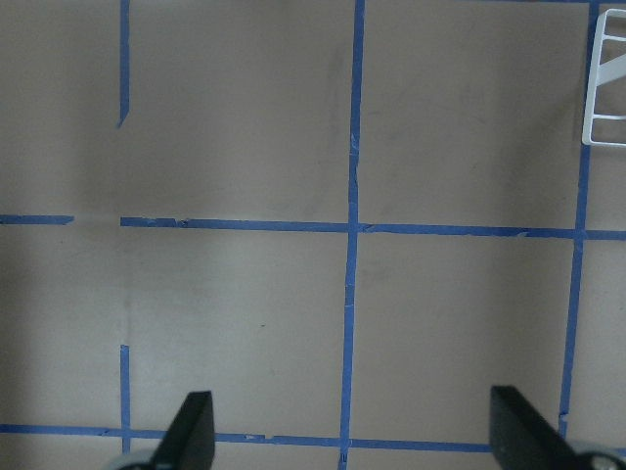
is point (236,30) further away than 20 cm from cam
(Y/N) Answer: Y
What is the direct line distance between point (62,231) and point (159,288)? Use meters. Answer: 0.121 m
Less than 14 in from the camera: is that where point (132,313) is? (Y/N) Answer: N
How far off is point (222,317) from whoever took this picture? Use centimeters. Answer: 49.3 cm
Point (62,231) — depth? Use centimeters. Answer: 48.9 cm
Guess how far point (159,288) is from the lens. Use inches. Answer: 19.4 in
